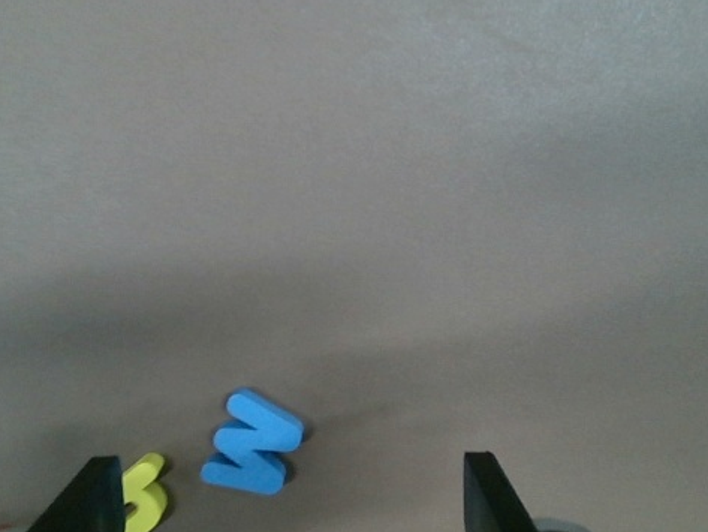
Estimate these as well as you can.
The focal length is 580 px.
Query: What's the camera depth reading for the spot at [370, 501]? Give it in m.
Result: 0.235
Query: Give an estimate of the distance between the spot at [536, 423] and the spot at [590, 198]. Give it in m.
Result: 0.089
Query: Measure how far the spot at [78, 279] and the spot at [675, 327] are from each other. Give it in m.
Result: 0.230
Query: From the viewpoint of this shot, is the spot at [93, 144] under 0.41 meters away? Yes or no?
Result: yes
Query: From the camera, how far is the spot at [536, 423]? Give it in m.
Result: 0.231
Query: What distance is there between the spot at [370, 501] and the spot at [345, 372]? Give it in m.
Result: 0.055
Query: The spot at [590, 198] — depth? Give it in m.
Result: 0.218
